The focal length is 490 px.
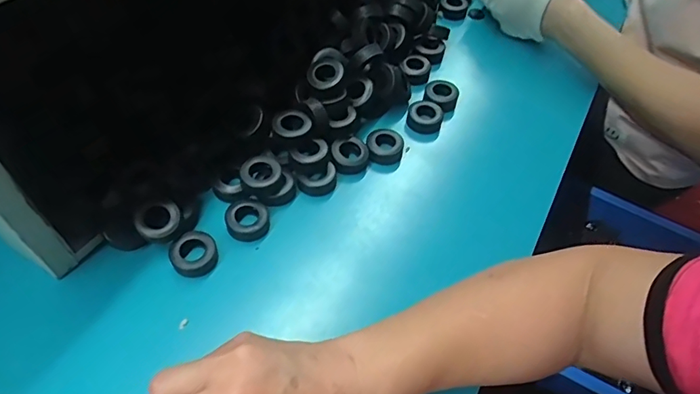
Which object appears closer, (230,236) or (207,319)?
(207,319)

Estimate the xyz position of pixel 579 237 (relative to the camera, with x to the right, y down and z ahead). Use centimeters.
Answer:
(38.0, 6.7, 80.7)

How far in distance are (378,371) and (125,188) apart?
28.5cm

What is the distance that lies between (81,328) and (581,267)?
37.9 cm

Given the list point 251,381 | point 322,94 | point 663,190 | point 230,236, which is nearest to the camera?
point 251,381

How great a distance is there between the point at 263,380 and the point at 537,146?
21.98 inches

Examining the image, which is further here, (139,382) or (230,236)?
(230,236)

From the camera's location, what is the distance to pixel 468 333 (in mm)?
316

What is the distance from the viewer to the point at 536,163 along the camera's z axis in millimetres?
692

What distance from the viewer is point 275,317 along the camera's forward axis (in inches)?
15.85

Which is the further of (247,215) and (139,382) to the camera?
(247,215)

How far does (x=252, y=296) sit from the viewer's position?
411mm

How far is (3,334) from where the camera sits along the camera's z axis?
1.257 feet

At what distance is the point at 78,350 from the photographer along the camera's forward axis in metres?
0.37

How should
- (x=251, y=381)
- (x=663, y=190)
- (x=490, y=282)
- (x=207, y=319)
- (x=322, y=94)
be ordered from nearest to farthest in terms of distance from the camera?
(x=251, y=381)
(x=490, y=282)
(x=207, y=319)
(x=322, y=94)
(x=663, y=190)

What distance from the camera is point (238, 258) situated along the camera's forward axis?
1.417 ft

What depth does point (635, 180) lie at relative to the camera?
82.7cm

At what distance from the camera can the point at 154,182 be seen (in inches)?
17.74

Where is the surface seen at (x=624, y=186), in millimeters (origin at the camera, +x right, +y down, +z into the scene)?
(482, -18, 857)

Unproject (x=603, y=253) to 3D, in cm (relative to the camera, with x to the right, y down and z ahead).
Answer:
(18.4, 4.1, 35.4)

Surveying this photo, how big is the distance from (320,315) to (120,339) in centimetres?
15.4

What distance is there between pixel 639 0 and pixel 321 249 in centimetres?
100.5

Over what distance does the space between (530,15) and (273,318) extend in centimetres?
57.1
